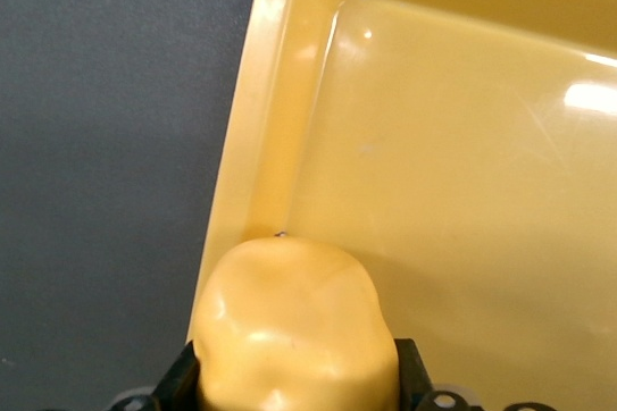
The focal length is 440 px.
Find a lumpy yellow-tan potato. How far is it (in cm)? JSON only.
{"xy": [296, 349], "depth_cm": 12.4}
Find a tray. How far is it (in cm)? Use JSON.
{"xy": [461, 109], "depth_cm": 17.7}
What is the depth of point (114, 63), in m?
0.189
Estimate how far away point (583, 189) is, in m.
0.177
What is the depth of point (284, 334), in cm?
12.5
